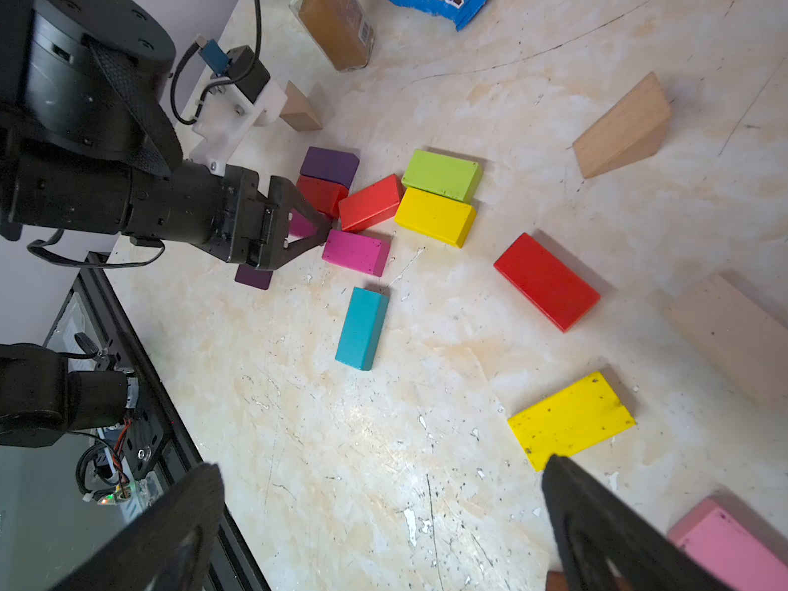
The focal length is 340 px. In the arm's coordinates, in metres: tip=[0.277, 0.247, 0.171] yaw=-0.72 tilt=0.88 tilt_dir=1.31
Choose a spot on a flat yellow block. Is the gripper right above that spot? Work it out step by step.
Flat yellow block: pixel (572, 418)
Where the gripper would land: (491, 432)
Offset right in the image ≈ 0.050 m
Offset up in the image ≈ 0.010 m
Image right, in the arm's axes = (cos(yaw), sin(yaw)) = (cos(-0.72), sin(-0.72)) = (0.752, -0.659)
Image up, in the arm's axes = (-sin(yaw), cos(yaw)) = (0.659, 0.752)
Move = offset right × image right + offset up × image up = 0.050 × (0.752, -0.659) + 0.010 × (0.659, 0.752) = (0.044, -0.025) m
Target = tip + move = (0.277, 0.247) + (0.044, -0.025) = (0.321, 0.222) m
Distance to move = √(0.044² + (-0.025)²) = 0.051 m
Lined up (within 0.02 m)? 0.051 ≥ 0.02, so no
